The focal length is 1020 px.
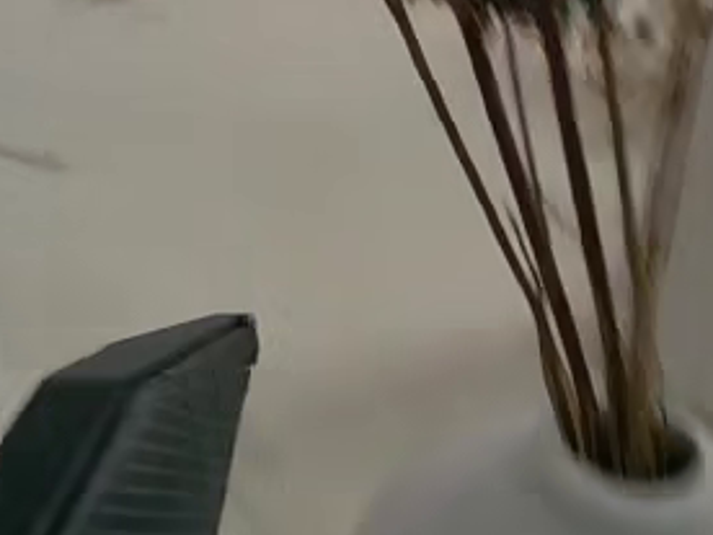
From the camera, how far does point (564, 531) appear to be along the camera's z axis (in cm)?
12.0

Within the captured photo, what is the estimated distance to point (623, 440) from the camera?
4.92 inches

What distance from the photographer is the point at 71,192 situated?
0.392 m

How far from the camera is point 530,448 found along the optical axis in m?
0.130

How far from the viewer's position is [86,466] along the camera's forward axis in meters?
0.071

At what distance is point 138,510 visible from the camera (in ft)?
0.250

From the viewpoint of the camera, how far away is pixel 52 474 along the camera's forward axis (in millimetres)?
71

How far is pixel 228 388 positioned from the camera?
0.098 meters
